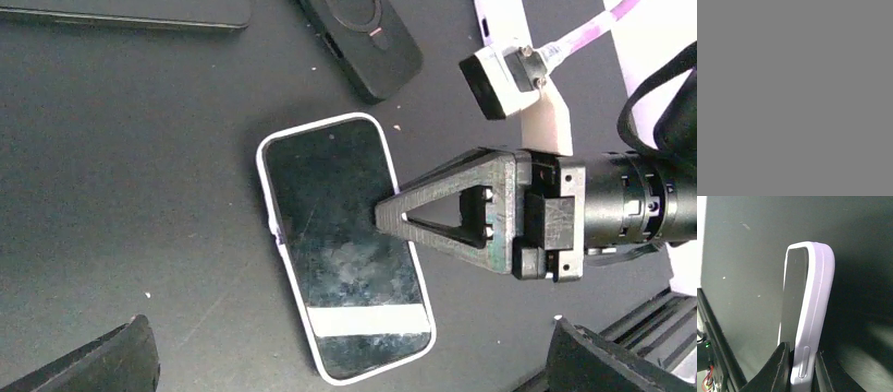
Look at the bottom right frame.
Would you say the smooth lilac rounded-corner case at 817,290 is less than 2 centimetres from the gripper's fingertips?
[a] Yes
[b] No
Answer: b
